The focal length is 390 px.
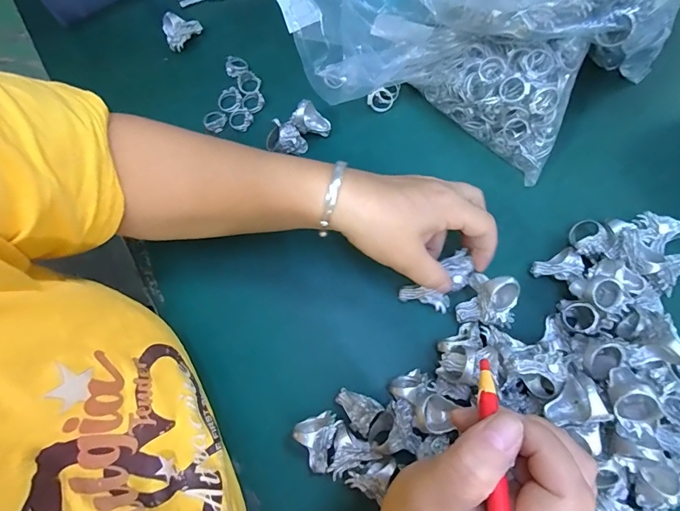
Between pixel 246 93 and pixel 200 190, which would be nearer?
pixel 200 190

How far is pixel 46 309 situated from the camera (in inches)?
7.11

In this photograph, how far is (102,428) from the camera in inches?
7.91

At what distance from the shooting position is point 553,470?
0.150 m

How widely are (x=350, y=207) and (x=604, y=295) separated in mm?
199

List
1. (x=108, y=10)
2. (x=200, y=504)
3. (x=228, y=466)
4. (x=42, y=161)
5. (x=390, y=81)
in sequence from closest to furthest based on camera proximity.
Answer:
1. (x=42, y=161)
2. (x=200, y=504)
3. (x=228, y=466)
4. (x=390, y=81)
5. (x=108, y=10)

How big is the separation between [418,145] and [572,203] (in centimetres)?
14.8

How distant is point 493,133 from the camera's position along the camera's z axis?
0.344 meters

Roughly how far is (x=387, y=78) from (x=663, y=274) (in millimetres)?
276

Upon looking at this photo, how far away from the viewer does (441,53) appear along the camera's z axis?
13.23 inches

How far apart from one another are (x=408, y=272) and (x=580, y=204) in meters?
0.193

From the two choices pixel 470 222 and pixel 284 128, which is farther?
pixel 284 128

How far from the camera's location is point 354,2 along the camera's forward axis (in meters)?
0.335

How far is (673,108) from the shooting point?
1.184 feet

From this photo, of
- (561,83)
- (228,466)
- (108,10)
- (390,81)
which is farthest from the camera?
(108,10)

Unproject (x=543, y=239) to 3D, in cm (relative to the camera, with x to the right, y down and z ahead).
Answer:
(17.7, -1.4, 33.3)

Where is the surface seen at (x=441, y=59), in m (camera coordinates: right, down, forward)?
(0.088, -0.170, 0.337)

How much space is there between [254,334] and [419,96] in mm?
266

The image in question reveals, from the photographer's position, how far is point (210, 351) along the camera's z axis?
0.324 metres

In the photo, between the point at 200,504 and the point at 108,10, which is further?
the point at 108,10

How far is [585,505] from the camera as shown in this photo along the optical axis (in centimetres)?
14.4

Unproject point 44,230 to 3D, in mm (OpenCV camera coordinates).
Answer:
(-154, -13, 209)

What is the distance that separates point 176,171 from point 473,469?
0.242m
